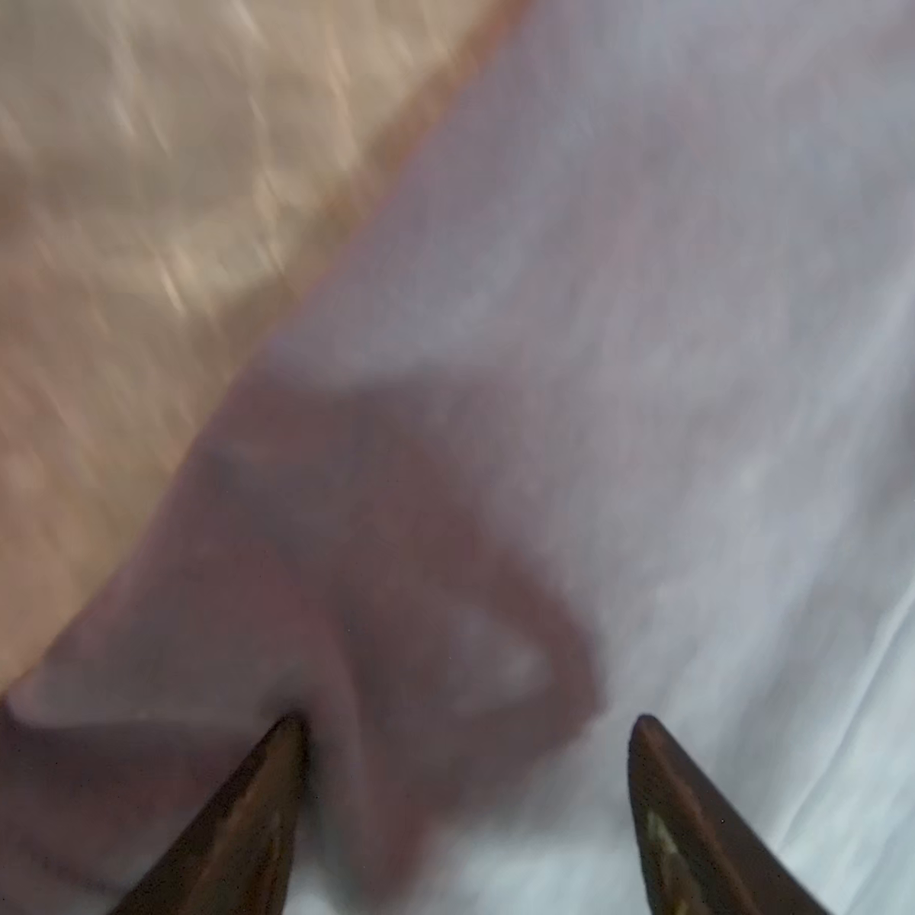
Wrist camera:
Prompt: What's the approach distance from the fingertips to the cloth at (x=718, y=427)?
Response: 3.3 cm

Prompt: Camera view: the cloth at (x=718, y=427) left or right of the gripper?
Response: Right

